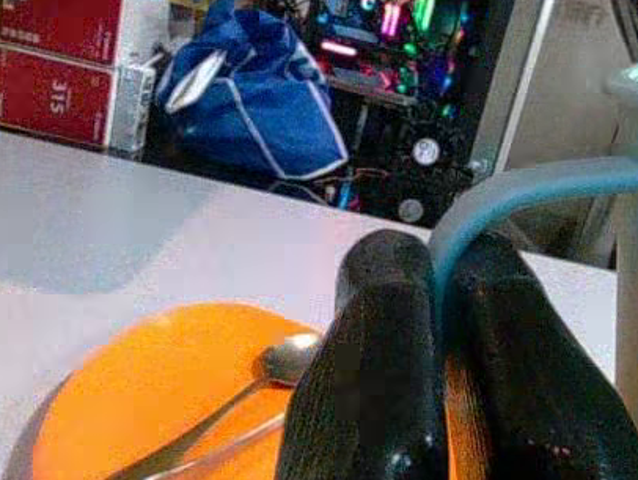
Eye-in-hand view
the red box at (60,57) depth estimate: 0.848 m
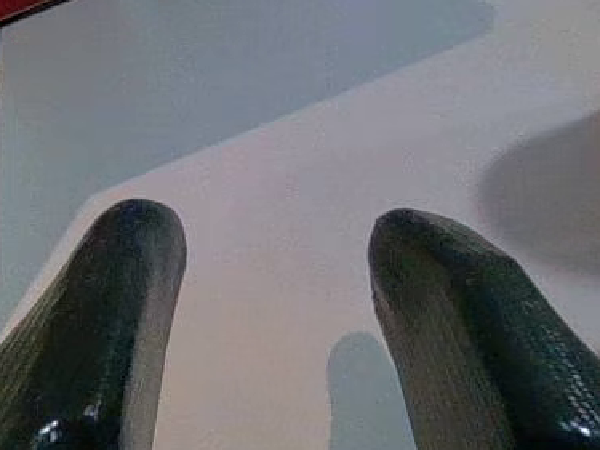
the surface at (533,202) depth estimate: 0.250 m
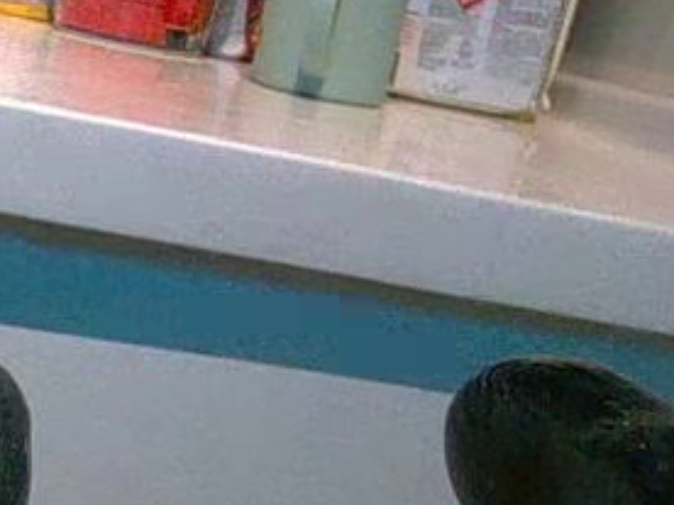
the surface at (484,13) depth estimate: 0.679 m
